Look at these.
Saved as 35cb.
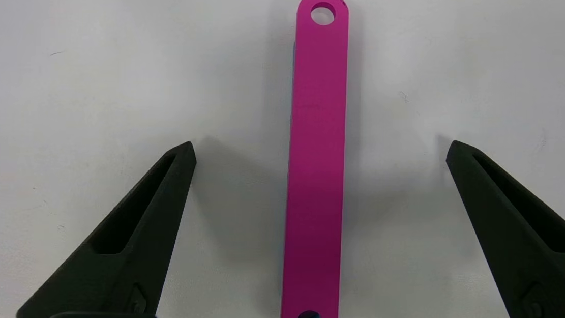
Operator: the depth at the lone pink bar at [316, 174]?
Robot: Somewhere near 0.119m.
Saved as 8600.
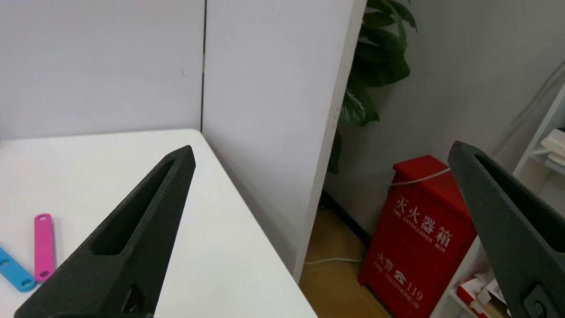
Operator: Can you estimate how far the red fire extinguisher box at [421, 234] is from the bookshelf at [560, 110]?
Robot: Roughly 0.524m in a straight line.
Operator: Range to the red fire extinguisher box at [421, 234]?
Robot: 1.058m from the camera.
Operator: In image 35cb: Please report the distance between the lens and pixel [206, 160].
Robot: Around 0.134m.
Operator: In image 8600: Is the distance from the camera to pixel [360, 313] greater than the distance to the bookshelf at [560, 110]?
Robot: yes
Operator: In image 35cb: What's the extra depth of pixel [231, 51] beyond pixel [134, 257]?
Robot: Approximately 0.063m.
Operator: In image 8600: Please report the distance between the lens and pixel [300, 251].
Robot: I'd say 0.670m.
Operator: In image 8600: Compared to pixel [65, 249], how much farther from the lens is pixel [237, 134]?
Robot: It's 0.274m farther away.
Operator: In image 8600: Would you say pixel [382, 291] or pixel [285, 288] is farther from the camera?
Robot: Probably pixel [382, 291].
